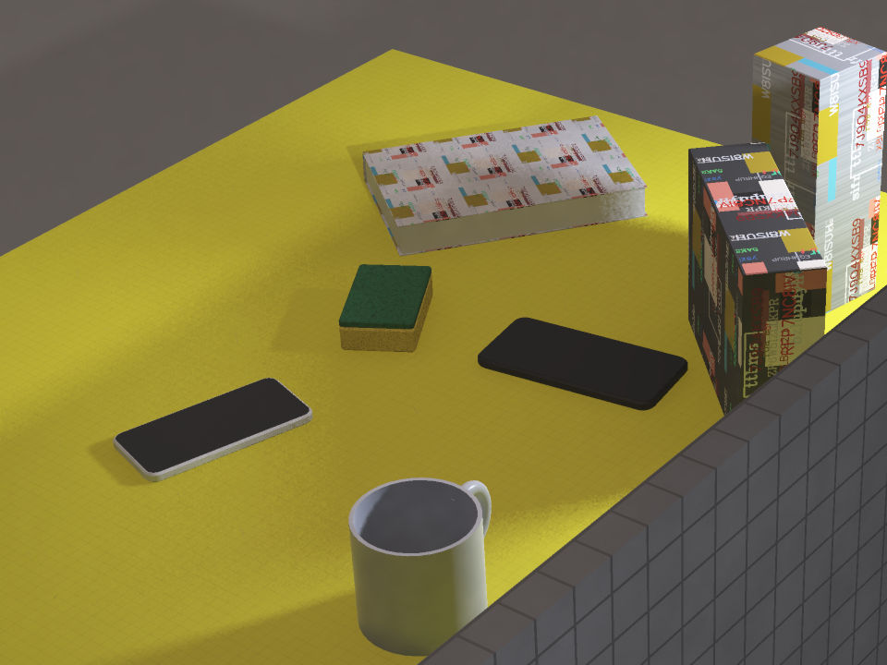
What's the z-distance of the surface at (369, 158) from the camera? Report lengths in metres. A rough figure will do. Answer in JSON. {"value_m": 2.0}
please estimate depth for the box at (748, 270)
Report lengths in metres. A rough figure will do. Answer in JSON. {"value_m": 1.6}
Based on this photo, what's the distance between the phone at (212, 429) and the sponge at (386, 308)? Report lengths in metres. A rough figure will do. Answer in JSON. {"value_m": 0.2}
What depth does the camera see the phone at (212, 429) at? Report lengths in metres. A rough figure will do. Answer in JSON. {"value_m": 1.7}
how far away is the surface at (555, 155) from the camera in this shot
Report lengths in metres. A rough figure will do. Answer in JSON. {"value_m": 2.0}
